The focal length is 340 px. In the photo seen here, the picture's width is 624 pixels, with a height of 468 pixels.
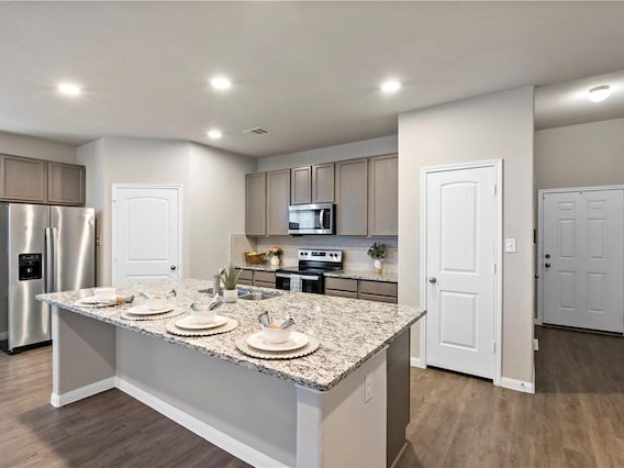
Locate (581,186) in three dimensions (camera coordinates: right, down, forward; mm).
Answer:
(3603, -639, 4772)

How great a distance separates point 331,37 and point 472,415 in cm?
279

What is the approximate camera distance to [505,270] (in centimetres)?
306

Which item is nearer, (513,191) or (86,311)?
(86,311)

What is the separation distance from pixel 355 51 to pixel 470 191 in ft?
5.53

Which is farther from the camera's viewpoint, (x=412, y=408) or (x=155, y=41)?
(x=412, y=408)

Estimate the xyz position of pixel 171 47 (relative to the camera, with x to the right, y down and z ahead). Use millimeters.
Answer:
(-926, -1227, 2234)

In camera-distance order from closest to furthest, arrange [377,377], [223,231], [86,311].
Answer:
[377,377]
[86,311]
[223,231]

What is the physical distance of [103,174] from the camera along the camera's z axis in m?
4.28

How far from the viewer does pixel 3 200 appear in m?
3.97

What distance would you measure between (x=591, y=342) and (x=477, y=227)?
8.48 feet

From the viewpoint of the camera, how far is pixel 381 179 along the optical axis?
13.8 ft

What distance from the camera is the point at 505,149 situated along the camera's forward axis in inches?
120

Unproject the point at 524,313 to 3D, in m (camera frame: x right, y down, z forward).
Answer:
(1.79, 0.67, 2.99)

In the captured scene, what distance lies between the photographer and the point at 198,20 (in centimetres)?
196

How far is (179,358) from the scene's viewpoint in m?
2.33

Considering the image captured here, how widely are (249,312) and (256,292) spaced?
0.67 metres

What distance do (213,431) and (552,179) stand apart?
5268 mm

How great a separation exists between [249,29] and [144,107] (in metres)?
1.77

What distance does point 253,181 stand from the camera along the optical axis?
546 centimetres

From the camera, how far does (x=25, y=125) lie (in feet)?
12.4

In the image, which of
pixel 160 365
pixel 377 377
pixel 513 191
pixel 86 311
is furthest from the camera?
pixel 513 191

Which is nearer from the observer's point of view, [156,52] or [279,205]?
[156,52]
